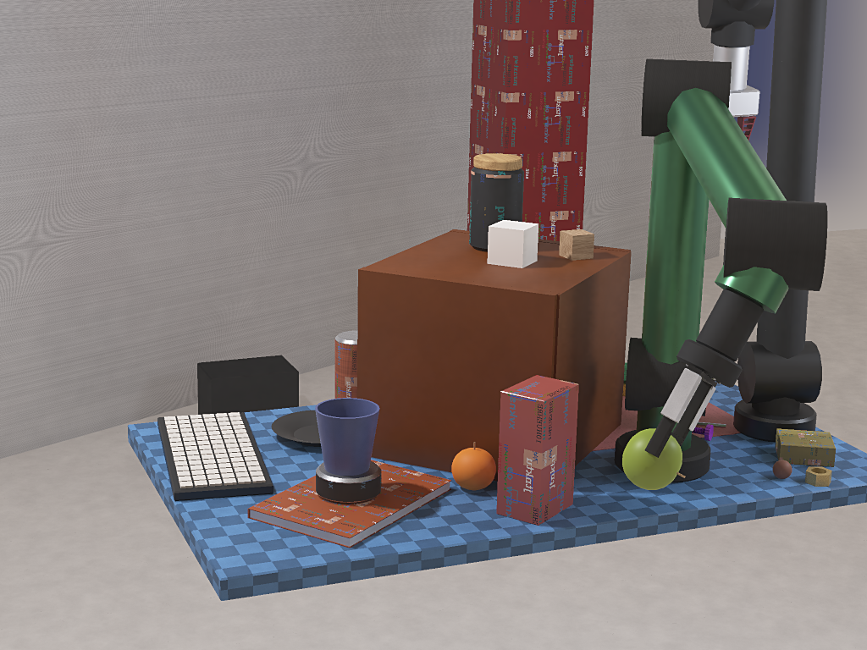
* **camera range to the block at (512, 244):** 2.04 m.
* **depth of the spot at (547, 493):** 1.86 m.
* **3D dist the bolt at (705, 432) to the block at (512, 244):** 0.42 m.
